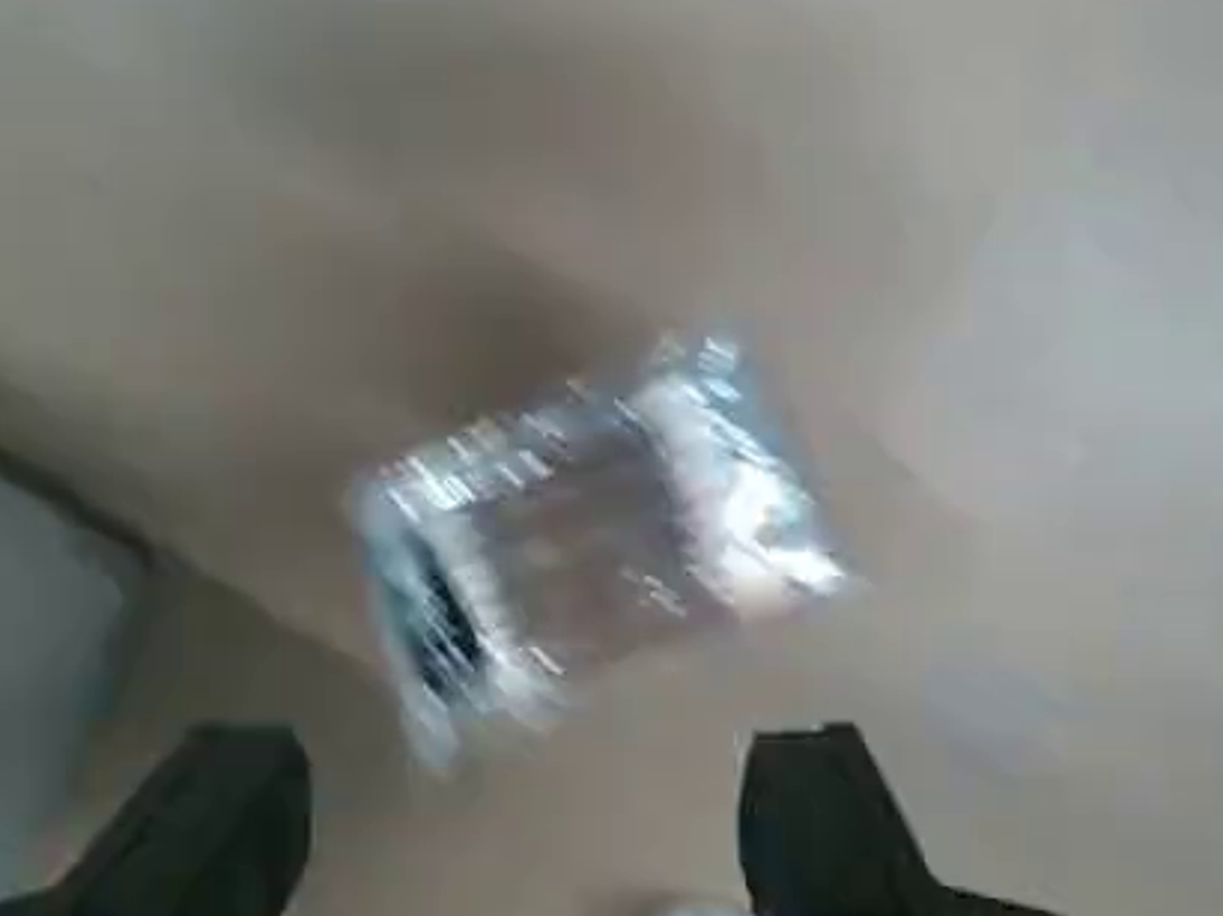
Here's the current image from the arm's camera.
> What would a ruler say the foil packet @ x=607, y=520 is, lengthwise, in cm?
That's around 11.4 cm.
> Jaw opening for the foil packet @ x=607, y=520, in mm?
The foil packet @ x=607, y=520: about 68 mm.
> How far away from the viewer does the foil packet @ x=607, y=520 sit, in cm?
Its depth is about 28.8 cm.
